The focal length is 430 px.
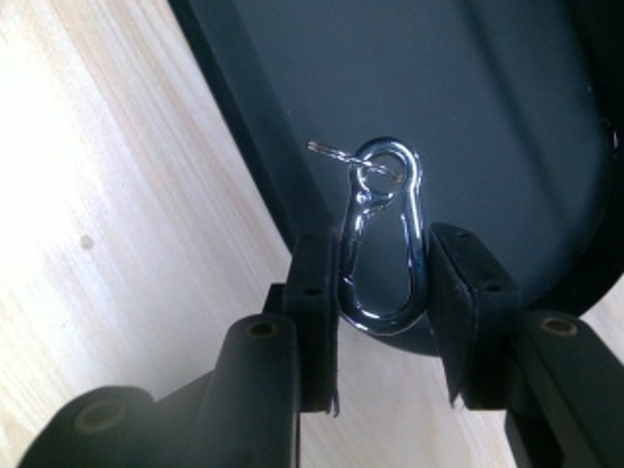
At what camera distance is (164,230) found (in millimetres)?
202

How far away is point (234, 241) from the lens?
20.1 centimetres

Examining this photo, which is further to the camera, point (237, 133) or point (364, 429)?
point (364, 429)

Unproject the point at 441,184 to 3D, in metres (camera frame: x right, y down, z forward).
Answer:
(0.059, -0.022, 0.191)

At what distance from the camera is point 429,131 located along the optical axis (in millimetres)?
187

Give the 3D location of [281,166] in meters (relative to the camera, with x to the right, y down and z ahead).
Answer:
(-0.013, -0.030, 0.193)

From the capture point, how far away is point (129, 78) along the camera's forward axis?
19.1 cm

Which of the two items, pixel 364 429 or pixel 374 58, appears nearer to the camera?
pixel 374 58

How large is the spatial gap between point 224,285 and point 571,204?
16.6 centimetres

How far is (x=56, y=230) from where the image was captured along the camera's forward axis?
0.667ft

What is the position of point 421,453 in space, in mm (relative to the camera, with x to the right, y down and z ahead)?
(56, 113, 216)

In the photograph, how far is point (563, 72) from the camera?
0.179 m

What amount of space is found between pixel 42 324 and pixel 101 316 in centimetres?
2.8

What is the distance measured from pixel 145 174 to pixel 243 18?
0.264ft

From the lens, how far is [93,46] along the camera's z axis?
190 millimetres

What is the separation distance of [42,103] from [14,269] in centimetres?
7.7

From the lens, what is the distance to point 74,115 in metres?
0.195

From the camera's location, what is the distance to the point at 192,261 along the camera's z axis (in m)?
0.203

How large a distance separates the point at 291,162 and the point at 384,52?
0.205 feet

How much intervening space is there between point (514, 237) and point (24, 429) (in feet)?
0.831

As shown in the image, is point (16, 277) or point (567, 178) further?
point (16, 277)
